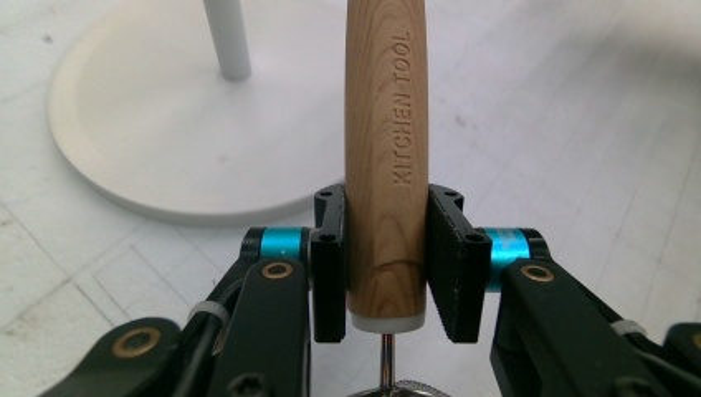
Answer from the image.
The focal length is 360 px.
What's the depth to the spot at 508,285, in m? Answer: 0.068 m
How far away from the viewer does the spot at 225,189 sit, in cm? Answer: 18.5 cm
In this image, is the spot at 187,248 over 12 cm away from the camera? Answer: Yes
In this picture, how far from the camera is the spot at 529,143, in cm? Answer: 23.9 cm
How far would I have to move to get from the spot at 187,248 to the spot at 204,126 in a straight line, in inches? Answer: 2.8 in
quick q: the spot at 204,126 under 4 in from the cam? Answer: No
